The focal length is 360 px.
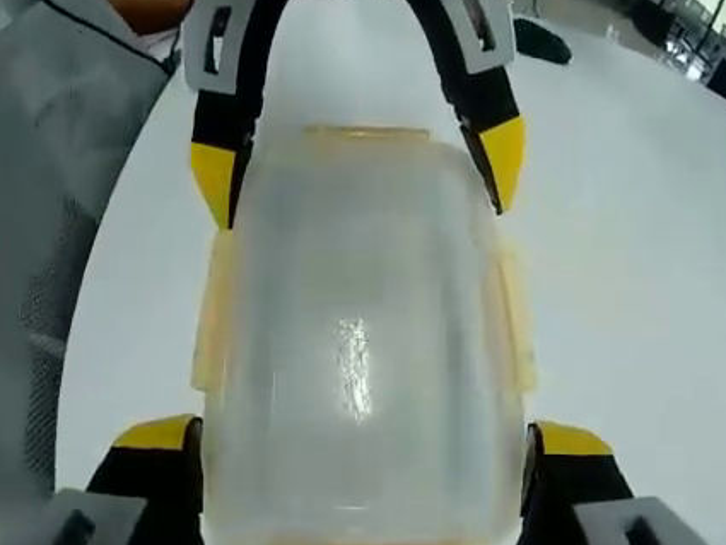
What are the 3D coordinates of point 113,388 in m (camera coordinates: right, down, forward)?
(-0.147, 0.072, 0.169)

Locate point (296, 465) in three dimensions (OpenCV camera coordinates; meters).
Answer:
(-0.027, 0.080, 0.132)

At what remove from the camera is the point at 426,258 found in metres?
0.183

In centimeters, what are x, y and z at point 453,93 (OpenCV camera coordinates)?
(3.6, -7.0, 12.6)

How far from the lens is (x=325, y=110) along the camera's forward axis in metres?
0.276

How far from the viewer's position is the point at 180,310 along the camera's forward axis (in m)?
0.194

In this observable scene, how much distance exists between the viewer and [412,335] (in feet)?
0.541

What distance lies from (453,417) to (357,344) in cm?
5.5

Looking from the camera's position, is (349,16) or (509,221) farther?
(349,16)

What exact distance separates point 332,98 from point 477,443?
0.278m

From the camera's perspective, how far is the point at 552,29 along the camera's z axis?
0.411 metres

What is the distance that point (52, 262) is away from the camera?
0.209 meters

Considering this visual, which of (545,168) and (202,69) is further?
(545,168)

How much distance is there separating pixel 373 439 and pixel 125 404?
0.143 meters

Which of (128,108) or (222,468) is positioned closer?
(222,468)

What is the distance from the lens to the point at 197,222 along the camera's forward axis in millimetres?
222

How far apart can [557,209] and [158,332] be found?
0.286 meters

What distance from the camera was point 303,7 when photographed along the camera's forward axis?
0.385 m

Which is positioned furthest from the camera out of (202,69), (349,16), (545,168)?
(349,16)

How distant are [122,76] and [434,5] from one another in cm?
32.7

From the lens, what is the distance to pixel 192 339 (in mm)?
187

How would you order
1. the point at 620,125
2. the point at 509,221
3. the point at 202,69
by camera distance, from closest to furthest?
1. the point at 202,69
2. the point at 509,221
3. the point at 620,125

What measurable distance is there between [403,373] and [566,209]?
7.30 inches
